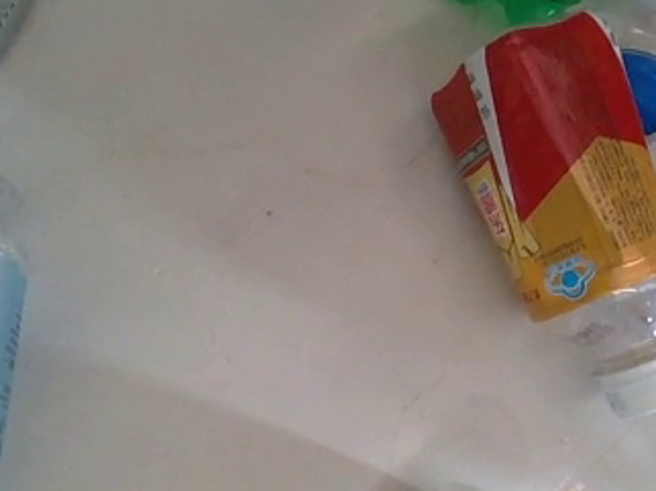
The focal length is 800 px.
<question>For this image, is the camera closer to pixel column 447, row 184 or not, when compared with pixel column 237, row 473? Return a boolean.</question>
<answer>false</answer>
<question>Depth reading at pixel column 33, row 33?</question>
<answer>275 mm</answer>
<question>Distance from pixel column 447, row 184 to pixel column 221, row 443?</question>
<answer>124 mm</answer>
<question>What's the depth to pixel column 180, row 188?</question>
<answer>274 mm</answer>
